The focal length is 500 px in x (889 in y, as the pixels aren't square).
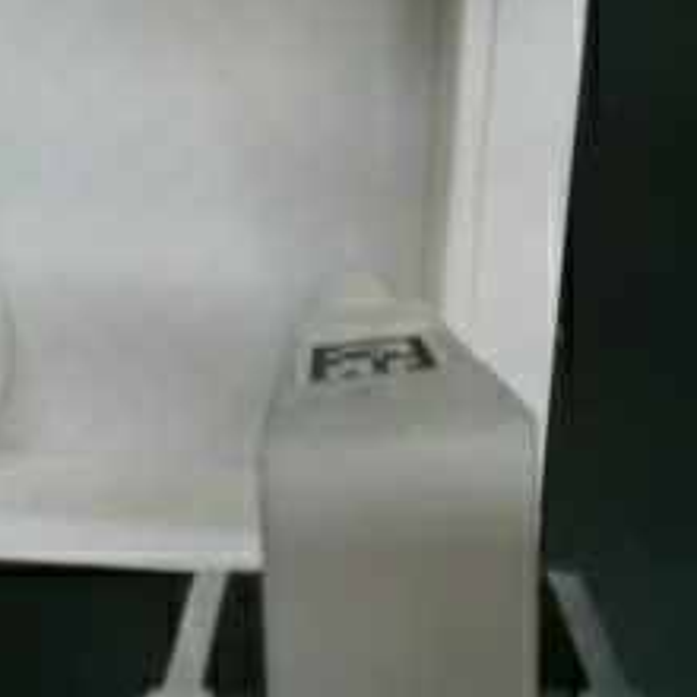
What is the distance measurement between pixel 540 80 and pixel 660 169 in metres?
0.057

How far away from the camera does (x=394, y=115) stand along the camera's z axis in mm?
138

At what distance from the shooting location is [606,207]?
0.146m

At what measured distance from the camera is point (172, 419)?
0.148 meters

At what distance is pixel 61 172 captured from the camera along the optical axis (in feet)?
0.451

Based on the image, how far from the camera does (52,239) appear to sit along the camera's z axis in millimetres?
140

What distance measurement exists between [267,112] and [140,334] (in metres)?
0.051

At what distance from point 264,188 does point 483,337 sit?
6.4cm

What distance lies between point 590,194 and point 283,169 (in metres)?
0.089

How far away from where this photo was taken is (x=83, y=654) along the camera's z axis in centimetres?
16.0

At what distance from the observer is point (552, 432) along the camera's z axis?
0.507ft

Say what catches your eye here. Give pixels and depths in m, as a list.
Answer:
- slab [182, 248]: 0.141 m

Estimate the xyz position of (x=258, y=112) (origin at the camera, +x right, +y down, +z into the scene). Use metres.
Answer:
(-0.025, -0.036, 0.137)

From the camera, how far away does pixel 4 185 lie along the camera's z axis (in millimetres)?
137

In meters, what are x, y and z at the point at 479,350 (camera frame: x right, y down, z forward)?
(0.032, 0.000, 0.122)

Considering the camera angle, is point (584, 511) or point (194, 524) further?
point (584, 511)

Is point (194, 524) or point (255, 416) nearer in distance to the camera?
point (194, 524)
